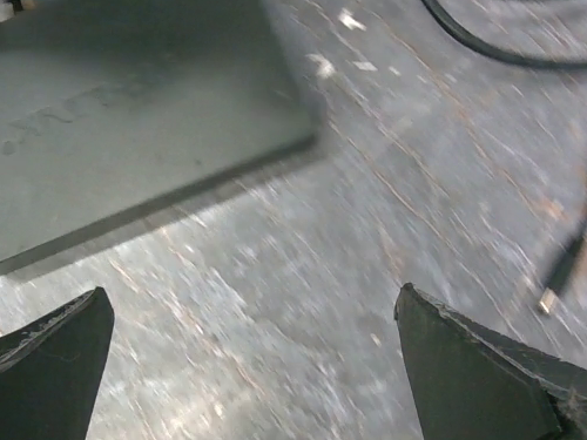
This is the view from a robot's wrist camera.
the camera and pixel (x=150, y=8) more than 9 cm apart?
Yes.
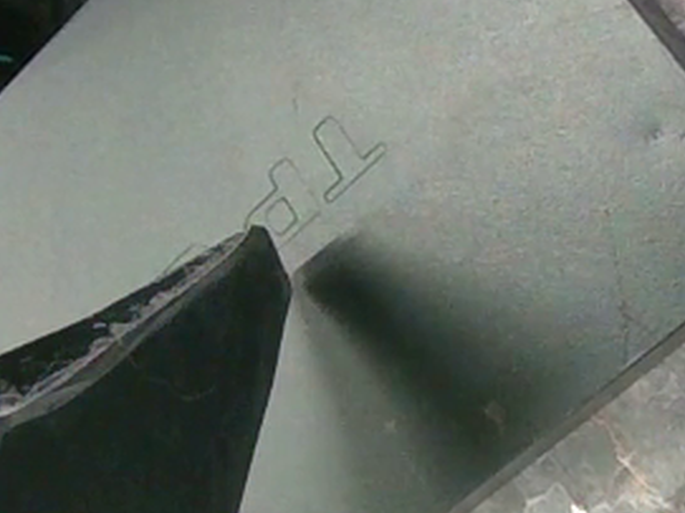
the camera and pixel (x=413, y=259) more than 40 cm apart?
No.
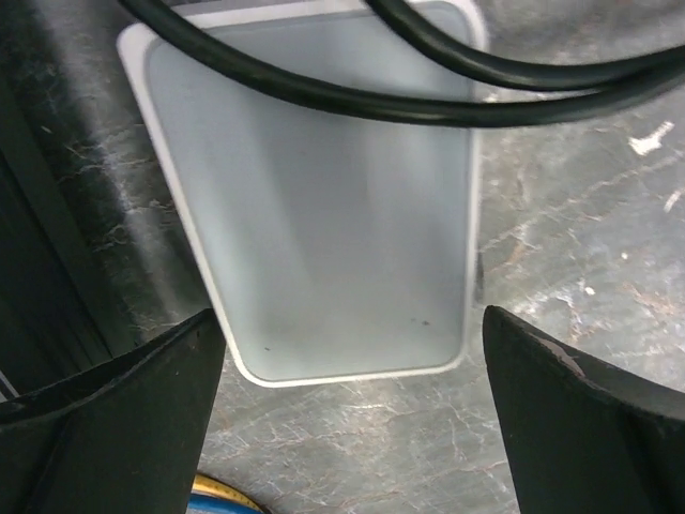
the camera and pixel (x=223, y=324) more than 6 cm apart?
Yes.
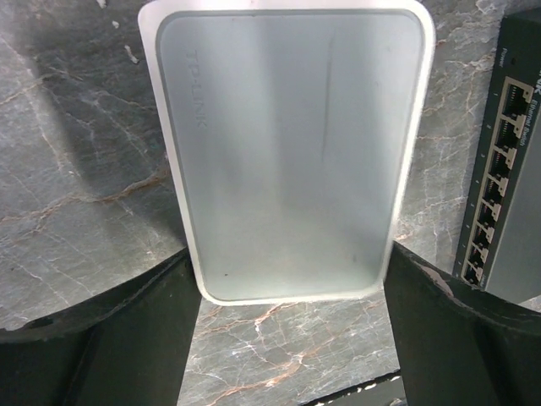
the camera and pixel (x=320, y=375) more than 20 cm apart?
Yes.
